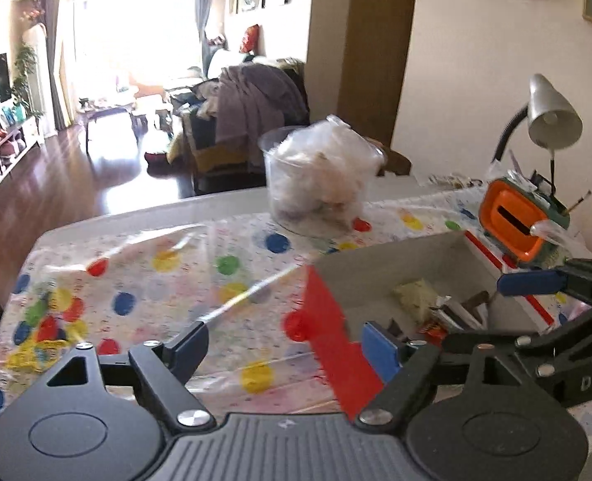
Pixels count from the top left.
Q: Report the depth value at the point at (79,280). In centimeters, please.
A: 42.7 cm.
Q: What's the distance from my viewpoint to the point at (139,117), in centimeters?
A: About 331.4 cm from the camera.
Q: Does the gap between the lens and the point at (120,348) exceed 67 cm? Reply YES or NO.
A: NO
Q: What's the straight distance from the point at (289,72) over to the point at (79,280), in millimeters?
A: Estimated: 1970 mm.
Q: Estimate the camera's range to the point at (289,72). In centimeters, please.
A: Around 193.4 cm.
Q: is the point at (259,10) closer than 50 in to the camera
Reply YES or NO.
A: NO
